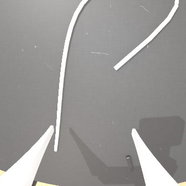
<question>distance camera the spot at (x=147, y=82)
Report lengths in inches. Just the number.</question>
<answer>6.8</answer>
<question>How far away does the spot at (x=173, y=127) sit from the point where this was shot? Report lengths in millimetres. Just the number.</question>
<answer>193</answer>
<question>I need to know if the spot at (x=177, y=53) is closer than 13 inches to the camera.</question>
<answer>Yep.</answer>
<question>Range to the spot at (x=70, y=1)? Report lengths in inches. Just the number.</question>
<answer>5.8</answer>
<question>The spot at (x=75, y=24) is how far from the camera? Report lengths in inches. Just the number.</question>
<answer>6.2</answer>
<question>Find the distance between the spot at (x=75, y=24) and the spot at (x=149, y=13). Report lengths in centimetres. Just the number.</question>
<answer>9.5</answer>
